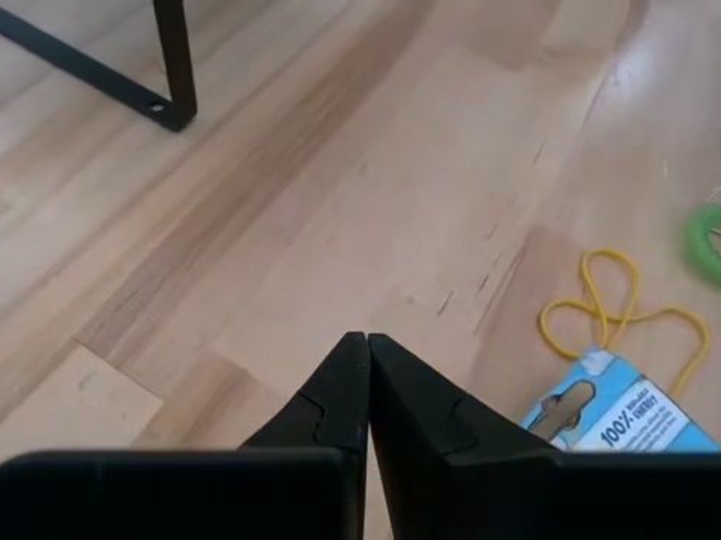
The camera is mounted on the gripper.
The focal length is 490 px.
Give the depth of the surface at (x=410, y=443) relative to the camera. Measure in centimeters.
7.1 centimeters

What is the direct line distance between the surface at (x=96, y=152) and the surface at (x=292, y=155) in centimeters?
9.4 centimeters

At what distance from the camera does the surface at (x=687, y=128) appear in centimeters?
30.4 centimeters

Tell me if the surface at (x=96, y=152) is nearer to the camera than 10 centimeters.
no

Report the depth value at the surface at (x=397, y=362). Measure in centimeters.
8.8 centimeters

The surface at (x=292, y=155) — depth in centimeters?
24.3 centimeters

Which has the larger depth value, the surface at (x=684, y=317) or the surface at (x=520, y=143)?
the surface at (x=520, y=143)

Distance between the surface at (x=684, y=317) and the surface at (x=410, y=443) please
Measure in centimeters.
21.6 centimeters

